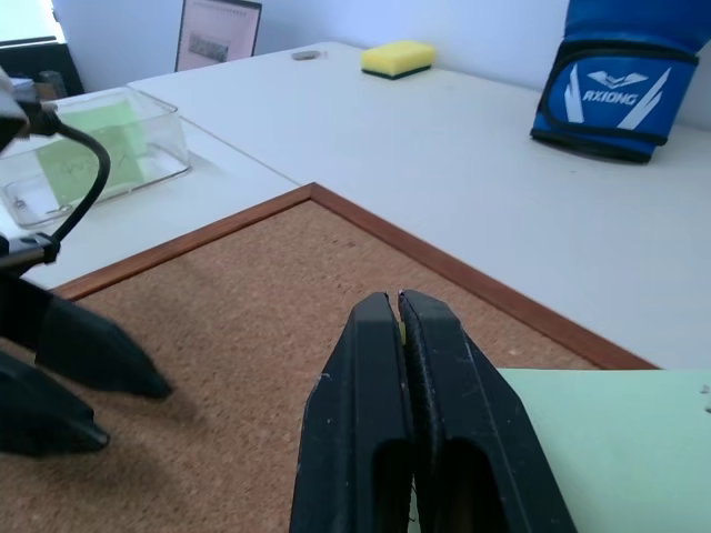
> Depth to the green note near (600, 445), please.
8.1 cm.
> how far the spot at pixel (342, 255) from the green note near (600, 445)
20.2 cm.
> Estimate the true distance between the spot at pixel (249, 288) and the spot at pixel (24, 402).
13.3 cm.
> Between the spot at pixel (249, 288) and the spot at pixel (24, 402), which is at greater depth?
The spot at pixel (249, 288).
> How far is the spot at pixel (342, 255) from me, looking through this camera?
27.2 cm.
